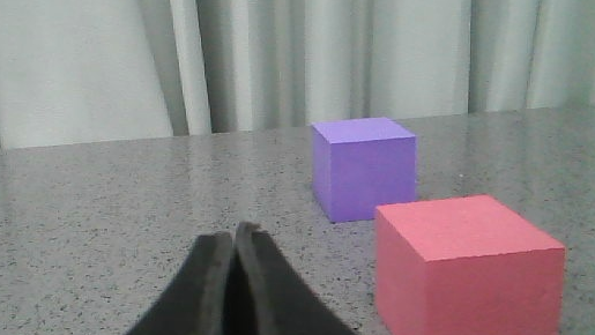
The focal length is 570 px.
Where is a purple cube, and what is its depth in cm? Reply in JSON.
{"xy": [364, 158], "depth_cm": 39.5}
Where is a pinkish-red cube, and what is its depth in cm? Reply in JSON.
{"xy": [469, 276], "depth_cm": 23.5}
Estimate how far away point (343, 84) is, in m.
0.671
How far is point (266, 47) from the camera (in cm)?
67.0
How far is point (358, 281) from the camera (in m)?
0.329
